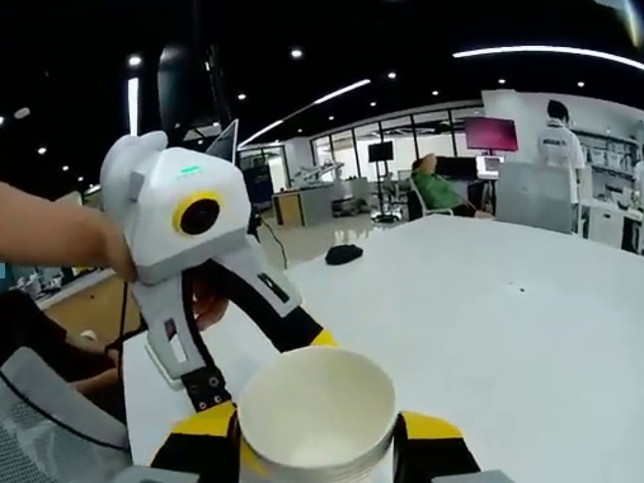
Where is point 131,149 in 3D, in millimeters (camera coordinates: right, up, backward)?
(-106, 57, -117)

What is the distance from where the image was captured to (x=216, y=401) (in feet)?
0.394

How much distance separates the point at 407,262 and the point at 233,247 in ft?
1.627

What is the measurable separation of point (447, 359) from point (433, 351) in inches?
0.92

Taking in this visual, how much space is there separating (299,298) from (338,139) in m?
5.863

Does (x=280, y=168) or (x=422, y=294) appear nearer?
(x=422, y=294)

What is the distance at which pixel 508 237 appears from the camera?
71.2 centimetres

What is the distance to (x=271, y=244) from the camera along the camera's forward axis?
406.3 cm

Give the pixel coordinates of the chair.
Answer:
(28, 467)

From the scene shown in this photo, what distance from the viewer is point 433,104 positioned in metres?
4.724

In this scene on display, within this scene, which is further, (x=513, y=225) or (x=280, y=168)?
(x=280, y=168)

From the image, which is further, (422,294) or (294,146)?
(294,146)

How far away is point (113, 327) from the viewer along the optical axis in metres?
1.327

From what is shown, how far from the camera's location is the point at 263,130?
223.32 inches

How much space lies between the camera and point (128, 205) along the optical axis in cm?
12.0

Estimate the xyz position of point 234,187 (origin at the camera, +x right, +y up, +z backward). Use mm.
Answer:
(-48, 31, -142)

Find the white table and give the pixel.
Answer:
(543, 341)

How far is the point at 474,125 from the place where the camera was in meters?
2.335

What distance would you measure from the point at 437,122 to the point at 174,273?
5820mm
